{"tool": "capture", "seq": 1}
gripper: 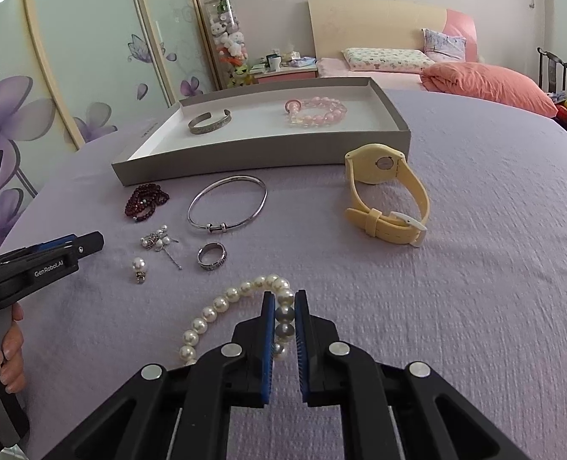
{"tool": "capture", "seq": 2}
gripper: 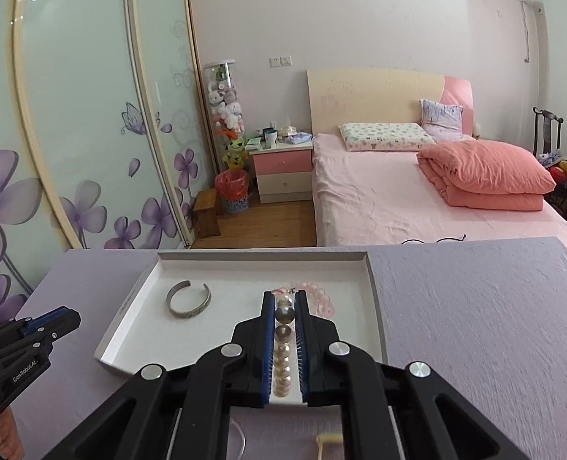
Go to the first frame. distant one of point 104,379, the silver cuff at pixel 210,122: the silver cuff at pixel 210,122
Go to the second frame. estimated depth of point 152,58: 1.179 m
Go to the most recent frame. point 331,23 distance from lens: 1.542 m
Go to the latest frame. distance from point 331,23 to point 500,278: 2.114 m
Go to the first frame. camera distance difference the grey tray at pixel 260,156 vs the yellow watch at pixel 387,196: 0.038 m
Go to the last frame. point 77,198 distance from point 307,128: 1.771 m
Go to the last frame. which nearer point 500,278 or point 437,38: point 500,278
